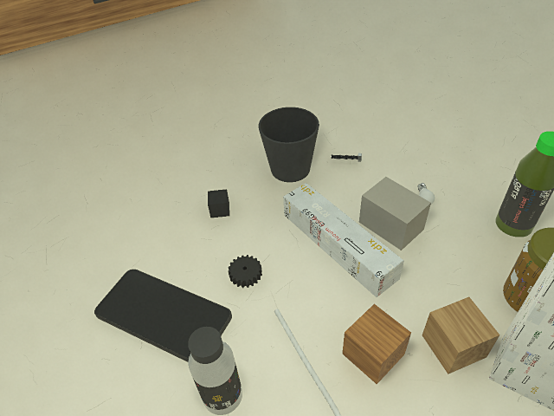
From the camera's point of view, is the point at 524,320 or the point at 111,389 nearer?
the point at 524,320

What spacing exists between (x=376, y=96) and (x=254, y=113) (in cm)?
22.9

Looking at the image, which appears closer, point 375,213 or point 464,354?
point 464,354

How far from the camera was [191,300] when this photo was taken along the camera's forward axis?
0.580 metres

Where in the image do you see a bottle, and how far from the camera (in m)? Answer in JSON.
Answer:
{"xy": [214, 371], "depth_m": 0.427}

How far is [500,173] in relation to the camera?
28.24 inches

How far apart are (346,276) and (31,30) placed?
0.918 m

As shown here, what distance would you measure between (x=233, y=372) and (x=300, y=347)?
113 mm

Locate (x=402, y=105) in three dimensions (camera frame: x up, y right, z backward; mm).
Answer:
(186, 229, -853)

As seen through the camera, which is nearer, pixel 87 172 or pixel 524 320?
pixel 524 320

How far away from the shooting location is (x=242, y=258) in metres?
0.614

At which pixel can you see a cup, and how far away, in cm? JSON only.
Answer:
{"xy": [289, 129], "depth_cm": 73.7}

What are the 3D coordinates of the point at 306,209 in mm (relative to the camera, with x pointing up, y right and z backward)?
(-2, 40, -632)

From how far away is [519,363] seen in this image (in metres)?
0.457

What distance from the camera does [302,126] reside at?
0.727 metres

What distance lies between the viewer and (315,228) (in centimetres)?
61.9

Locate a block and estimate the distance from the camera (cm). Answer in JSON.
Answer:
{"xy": [218, 203], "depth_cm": 66.5}

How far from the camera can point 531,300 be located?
430 mm

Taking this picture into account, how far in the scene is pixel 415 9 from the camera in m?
1.120

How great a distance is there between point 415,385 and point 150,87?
2.400 ft
